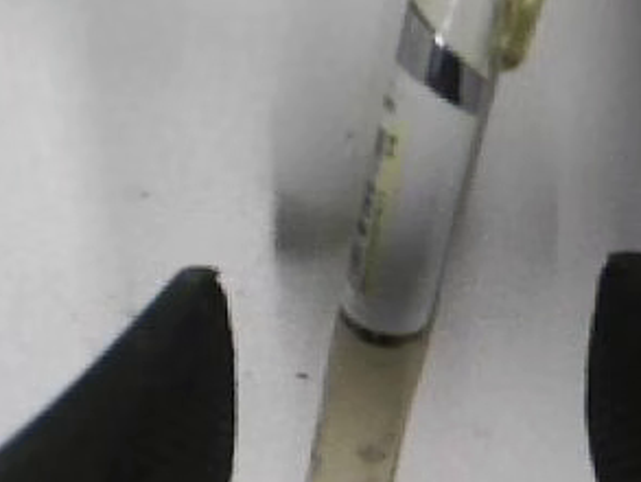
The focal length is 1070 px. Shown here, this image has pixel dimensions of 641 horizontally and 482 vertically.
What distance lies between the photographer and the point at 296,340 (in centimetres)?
15.0

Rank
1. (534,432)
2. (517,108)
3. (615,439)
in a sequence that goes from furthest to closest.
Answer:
(534,432)
(517,108)
(615,439)

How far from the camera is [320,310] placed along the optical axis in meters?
0.148

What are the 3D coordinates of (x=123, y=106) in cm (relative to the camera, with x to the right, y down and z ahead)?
(-2.5, -1.7, 13.8)

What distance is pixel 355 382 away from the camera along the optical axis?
0.469ft

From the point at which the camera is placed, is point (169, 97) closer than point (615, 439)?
No

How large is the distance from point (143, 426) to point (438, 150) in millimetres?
53

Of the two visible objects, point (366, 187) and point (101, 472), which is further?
point (366, 187)

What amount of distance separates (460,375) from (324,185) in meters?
0.033

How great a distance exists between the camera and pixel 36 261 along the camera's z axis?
0.150 metres

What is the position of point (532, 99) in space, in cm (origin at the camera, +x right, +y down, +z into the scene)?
(2.6, -1.7, 13.1)

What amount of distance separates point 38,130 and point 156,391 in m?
0.059

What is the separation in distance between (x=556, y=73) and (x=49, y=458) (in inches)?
2.97

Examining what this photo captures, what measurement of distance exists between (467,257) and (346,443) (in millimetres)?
30

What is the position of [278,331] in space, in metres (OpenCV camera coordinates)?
(-0.006, 0.012, 0.150)

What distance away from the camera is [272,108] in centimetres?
13.6

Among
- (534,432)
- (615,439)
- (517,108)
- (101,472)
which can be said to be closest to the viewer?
(101,472)

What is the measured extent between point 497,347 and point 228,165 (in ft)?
0.144

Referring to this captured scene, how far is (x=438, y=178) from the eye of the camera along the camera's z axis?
0.129m

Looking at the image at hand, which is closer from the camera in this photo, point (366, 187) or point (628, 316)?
point (628, 316)

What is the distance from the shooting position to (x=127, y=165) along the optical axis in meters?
0.142

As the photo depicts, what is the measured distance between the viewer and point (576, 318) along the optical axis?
0.144 metres

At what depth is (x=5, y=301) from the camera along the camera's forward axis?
15.3 cm
